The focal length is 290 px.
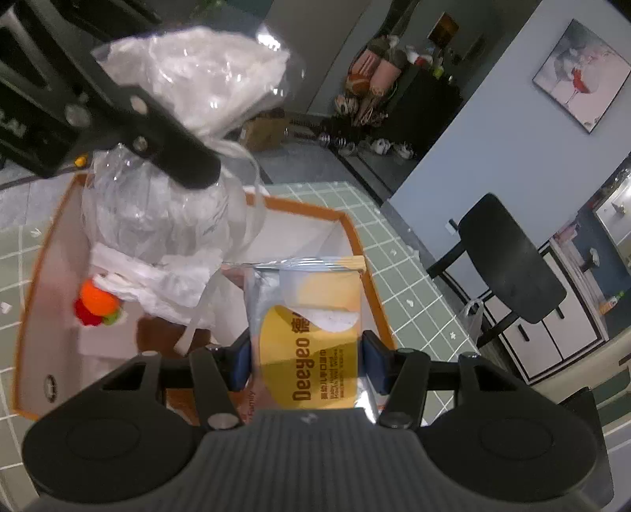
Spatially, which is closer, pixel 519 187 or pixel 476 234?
pixel 476 234

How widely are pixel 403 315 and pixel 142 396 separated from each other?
1.378 feet

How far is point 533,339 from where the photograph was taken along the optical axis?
1.42 metres

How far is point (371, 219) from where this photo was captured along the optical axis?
0.55 metres

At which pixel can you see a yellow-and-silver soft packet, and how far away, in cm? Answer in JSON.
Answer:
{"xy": [308, 331], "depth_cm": 11.2}

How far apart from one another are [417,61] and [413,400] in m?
2.87

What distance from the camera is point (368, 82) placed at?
2.16 metres

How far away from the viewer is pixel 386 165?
2.58 m

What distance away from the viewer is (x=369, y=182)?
220.6 centimetres

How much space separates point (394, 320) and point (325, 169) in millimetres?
1782

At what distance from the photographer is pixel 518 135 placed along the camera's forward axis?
1.20 metres

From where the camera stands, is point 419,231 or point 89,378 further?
point 419,231

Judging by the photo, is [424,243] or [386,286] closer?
[386,286]

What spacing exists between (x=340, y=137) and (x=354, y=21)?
3.387ft

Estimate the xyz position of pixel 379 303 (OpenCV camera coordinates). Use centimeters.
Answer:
(6.3, 3.4, 26.6)

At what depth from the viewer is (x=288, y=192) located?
0.49 meters

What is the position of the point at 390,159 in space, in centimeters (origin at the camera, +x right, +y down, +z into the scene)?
(78.6, -106.8, 271.7)

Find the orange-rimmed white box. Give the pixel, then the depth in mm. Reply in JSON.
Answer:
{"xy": [357, 240], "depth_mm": 309}

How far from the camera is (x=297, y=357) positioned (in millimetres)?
110
